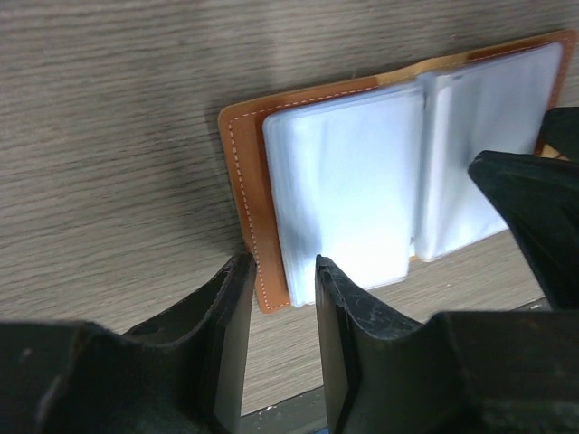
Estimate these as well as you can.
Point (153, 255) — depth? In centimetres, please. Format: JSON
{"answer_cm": 14}
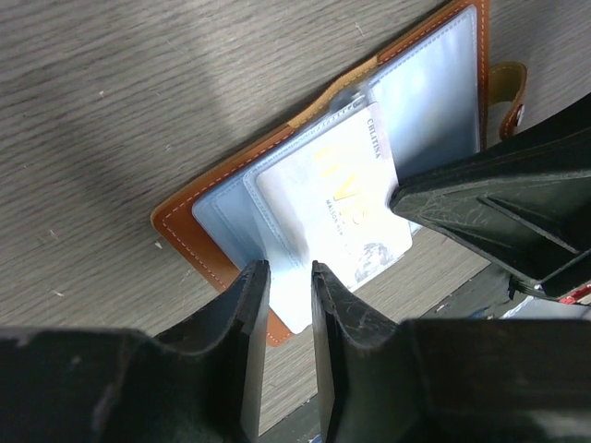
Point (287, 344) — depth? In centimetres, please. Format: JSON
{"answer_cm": 20}
